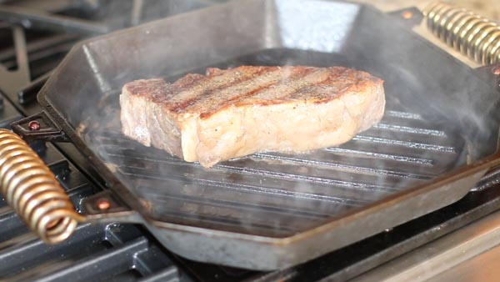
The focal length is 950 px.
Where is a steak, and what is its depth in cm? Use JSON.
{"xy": [250, 111], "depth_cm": 68.9}
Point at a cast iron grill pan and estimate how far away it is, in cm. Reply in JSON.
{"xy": [277, 173], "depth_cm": 69.1}
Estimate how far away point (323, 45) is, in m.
0.855
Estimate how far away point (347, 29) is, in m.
0.851
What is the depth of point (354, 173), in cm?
69.2
